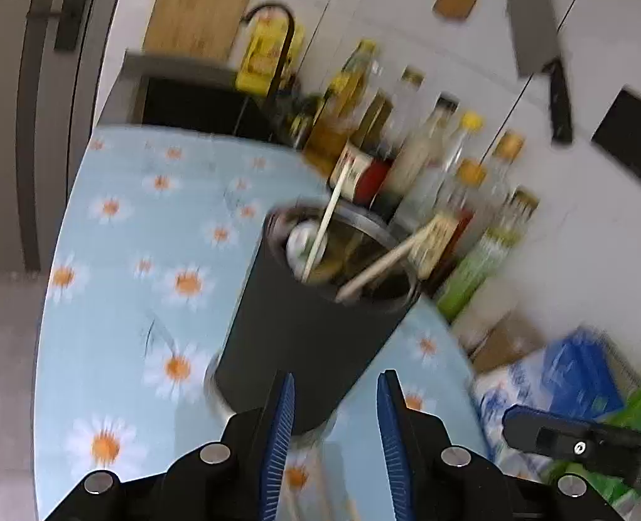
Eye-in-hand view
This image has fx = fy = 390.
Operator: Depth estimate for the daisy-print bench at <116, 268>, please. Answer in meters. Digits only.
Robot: 0.365
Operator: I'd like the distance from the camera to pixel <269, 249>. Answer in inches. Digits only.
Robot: 8.3
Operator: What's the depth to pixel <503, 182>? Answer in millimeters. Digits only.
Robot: 459
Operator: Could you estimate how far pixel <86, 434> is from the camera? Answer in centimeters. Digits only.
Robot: 22.8
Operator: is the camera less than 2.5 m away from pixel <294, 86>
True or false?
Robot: true
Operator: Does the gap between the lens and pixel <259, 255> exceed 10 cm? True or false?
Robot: true
